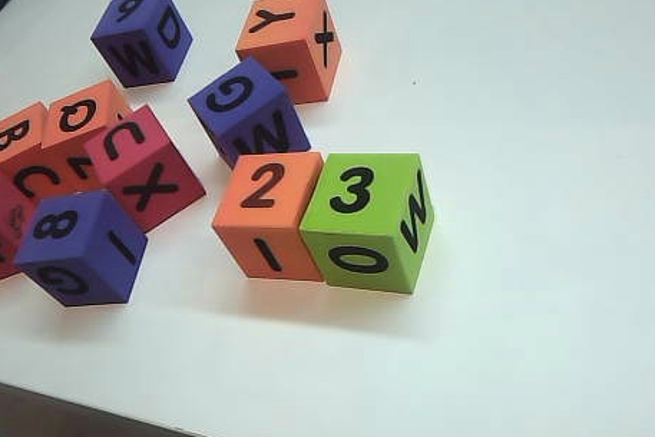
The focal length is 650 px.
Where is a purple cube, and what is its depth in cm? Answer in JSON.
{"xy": [82, 248], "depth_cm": 37.2}
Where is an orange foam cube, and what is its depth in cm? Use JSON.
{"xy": [290, 36], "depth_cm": 41.3}
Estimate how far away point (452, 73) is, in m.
0.414
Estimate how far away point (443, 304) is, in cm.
32.7
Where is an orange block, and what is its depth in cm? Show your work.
Position in the image: (270, 188)
Edges: (267, 155), (267, 277)
Span in pixels = 277 - 155 = 122 px
Physical span ≈ 6.8 cm
Distance = focal length × physical span / span in pixels = 650 × 6.8 / 122 = 36.2 cm
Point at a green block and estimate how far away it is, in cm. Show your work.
Position in the image: (369, 217)
Edges: (360, 286), (374, 154)
Span in pixels = √((374 - 360)² + (286 - 154)²) = 133 px
Physical span ≈ 6.8 cm
Distance = focal length × physical span / span in pixels = 650 × 6.8 / 133 = 33.2 cm
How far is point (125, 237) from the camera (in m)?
0.410
